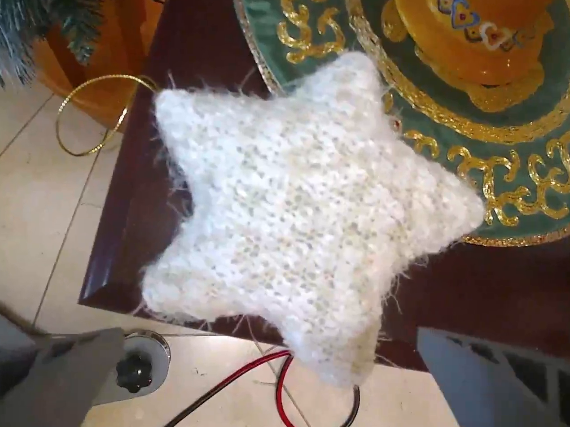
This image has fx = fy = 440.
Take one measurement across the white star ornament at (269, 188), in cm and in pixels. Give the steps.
True span ≈ 10.8 cm
Edge pixels: (162, 147), (437, 253)
Span in pixels = √((437 - 162)² + (253 - 147)²) = 295 px
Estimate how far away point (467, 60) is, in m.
0.20
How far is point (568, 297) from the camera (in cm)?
20.3
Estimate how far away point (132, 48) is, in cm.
63.2
